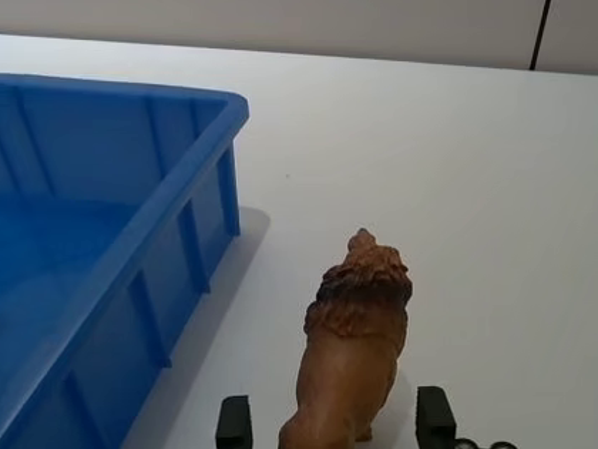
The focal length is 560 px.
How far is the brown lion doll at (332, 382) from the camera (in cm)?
18.3
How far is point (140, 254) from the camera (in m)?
0.187
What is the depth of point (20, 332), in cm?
24.9
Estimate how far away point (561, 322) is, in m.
0.258
